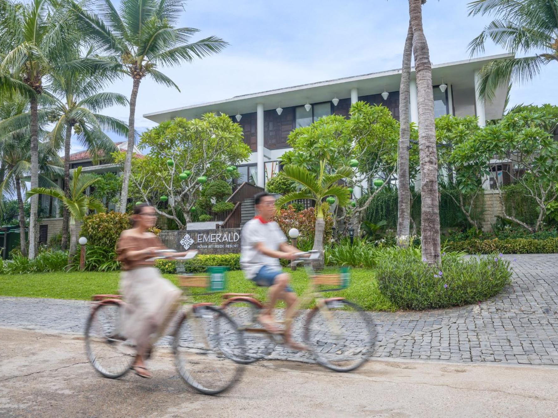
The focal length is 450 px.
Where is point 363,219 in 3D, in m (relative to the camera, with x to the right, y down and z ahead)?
(3.74, 0.46, 20.20)

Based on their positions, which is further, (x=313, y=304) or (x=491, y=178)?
(x=491, y=178)

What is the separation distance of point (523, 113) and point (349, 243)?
8.53m

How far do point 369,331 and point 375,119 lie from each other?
535 inches

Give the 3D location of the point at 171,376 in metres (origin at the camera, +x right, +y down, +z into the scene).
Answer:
(-1.05, 1.65, 4.45)

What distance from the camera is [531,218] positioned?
18.0 m

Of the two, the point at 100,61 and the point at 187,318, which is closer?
the point at 187,318

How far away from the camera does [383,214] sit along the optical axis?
19784mm

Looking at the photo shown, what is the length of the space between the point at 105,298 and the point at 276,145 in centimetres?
2333

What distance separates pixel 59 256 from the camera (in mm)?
17329

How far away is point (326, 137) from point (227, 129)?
24.0 feet

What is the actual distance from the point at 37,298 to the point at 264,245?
8.59 m

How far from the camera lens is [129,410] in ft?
11.4

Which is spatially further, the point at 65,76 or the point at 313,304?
the point at 65,76

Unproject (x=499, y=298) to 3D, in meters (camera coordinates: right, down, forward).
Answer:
(3.77, 1.52, 7.79)

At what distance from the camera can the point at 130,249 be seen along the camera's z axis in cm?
405

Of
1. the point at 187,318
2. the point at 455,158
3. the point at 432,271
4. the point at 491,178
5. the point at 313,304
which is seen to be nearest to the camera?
the point at 187,318

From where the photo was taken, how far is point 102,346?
4.48 metres

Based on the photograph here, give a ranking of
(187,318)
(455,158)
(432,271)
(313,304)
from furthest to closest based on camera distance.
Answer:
(455,158) > (432,271) > (313,304) > (187,318)

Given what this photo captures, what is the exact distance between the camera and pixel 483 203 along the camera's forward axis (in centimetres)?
1930

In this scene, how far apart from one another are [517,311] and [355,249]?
6633mm

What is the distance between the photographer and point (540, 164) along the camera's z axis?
16.8 meters

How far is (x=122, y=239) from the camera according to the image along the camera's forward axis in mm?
4087
